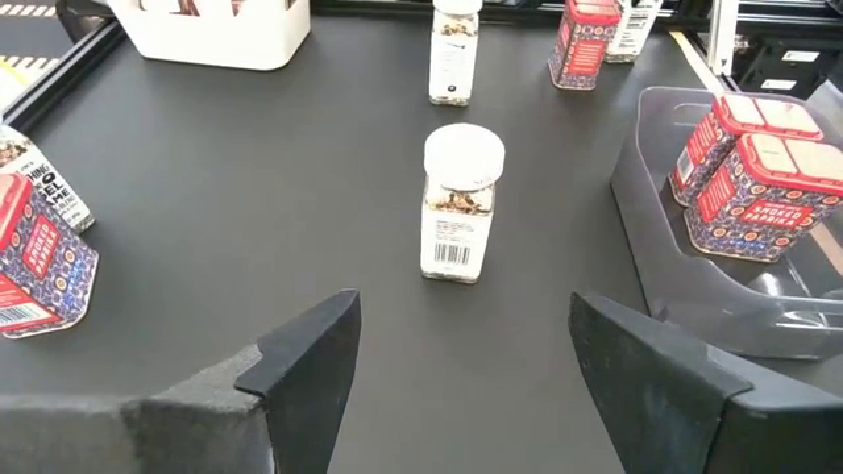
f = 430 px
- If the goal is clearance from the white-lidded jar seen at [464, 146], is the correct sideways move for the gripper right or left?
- left
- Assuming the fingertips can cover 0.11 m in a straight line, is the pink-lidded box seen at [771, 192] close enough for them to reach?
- no
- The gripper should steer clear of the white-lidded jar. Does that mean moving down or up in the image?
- down
